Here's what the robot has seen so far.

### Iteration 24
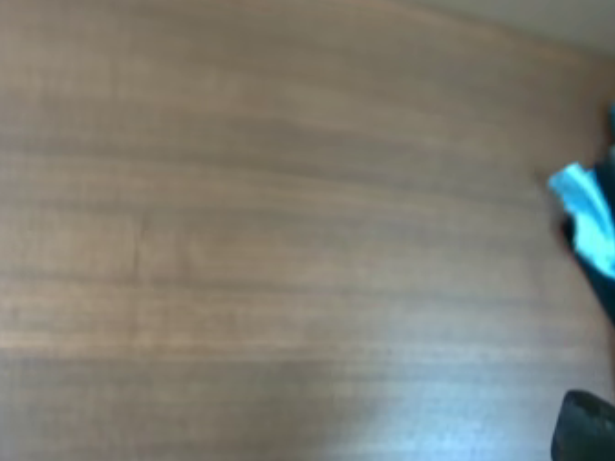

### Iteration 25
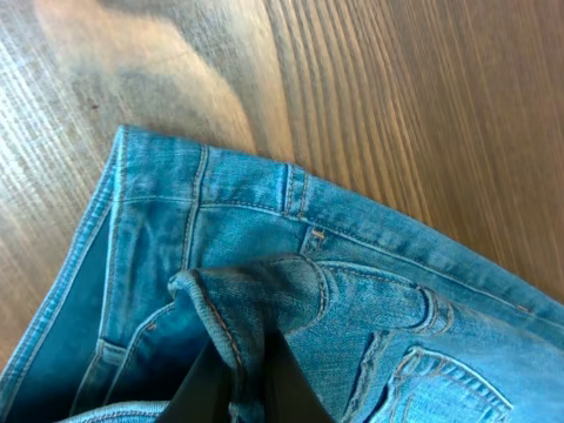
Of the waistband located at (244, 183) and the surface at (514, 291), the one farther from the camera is the surface at (514, 291).
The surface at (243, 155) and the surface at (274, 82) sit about 4 cm from each other.
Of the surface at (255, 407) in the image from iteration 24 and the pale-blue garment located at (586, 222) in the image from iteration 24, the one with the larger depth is the pale-blue garment located at (586, 222) in the image from iteration 24.
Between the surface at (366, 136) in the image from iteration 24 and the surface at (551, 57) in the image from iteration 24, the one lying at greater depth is the surface at (551, 57) in the image from iteration 24.
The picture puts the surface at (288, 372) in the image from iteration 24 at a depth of 43 cm.
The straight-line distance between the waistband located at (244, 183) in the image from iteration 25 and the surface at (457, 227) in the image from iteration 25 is 13 cm.
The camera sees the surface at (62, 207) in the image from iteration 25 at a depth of 18 cm.
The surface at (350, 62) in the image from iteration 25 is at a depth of 19 cm.
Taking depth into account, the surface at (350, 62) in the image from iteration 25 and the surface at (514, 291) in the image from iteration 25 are 16 cm apart.
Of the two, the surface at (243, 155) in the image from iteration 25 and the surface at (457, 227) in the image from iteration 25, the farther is the surface at (457, 227) in the image from iteration 25.
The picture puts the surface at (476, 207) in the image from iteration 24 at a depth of 57 cm.
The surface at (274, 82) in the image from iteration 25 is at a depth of 19 cm.
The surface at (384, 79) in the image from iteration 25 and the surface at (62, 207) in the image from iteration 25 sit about 18 cm from each other.
